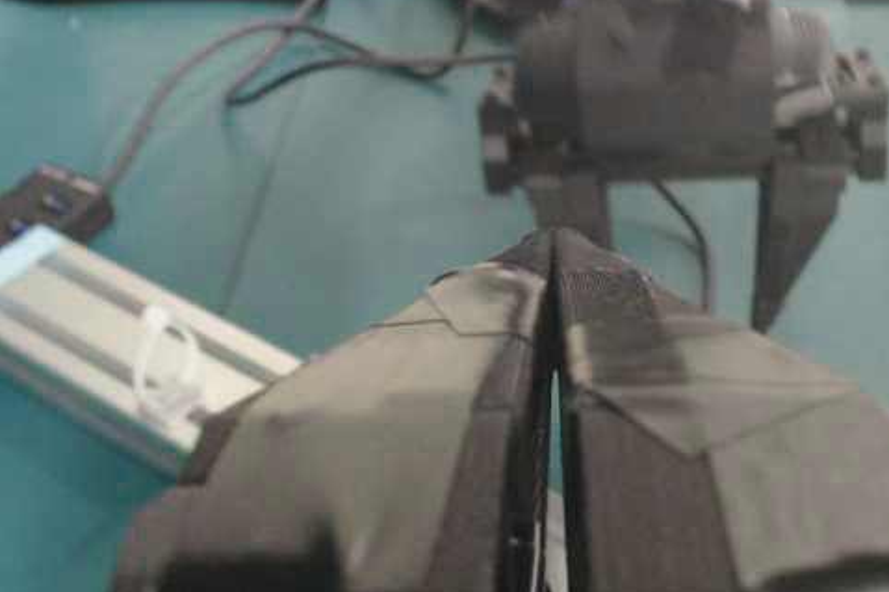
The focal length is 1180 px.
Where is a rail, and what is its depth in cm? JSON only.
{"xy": [73, 329], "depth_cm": 50.6}
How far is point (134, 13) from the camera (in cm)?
76.1
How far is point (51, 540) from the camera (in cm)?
45.2
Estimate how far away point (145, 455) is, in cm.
47.8
